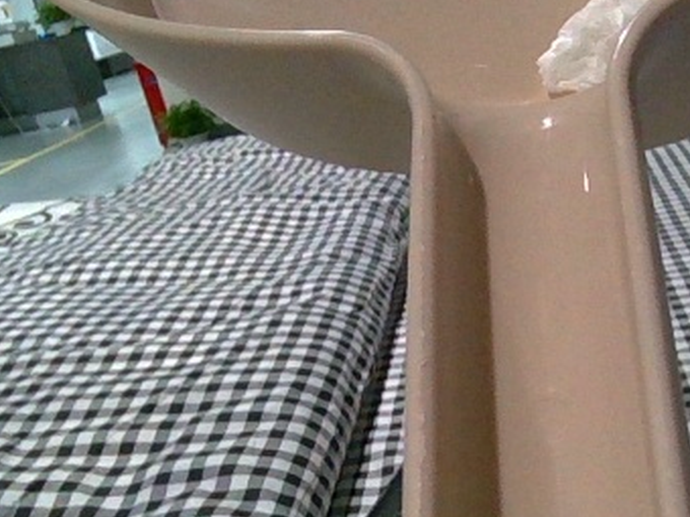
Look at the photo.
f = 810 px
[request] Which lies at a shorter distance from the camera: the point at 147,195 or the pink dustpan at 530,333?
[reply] the pink dustpan at 530,333
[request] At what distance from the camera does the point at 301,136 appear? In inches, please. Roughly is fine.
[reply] 6 in
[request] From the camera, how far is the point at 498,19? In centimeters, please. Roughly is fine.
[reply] 19 cm
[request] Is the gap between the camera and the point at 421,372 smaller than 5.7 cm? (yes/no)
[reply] no
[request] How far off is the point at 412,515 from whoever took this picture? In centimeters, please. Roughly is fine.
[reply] 8 cm
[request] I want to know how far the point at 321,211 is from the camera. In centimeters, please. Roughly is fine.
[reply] 103 cm
